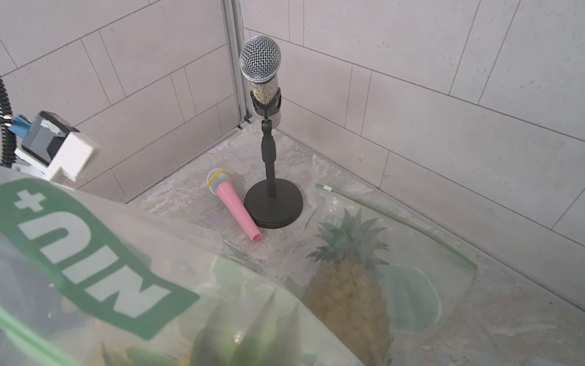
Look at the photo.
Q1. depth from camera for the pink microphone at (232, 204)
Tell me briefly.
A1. In camera coordinates, the pink microphone at (232, 204) has a depth of 631 mm.

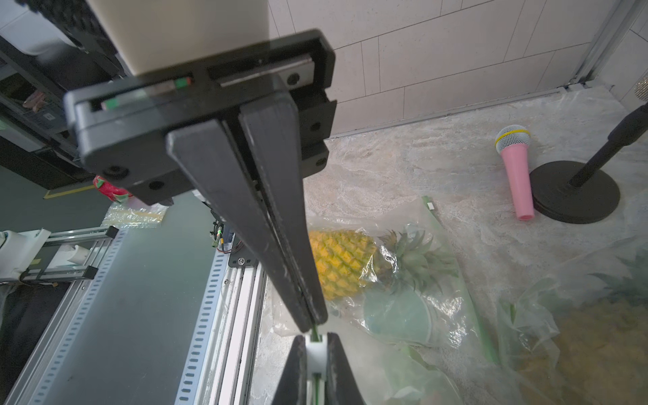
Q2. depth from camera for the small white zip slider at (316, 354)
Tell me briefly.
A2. In camera coordinates, the small white zip slider at (316, 354) has a depth of 82 mm.

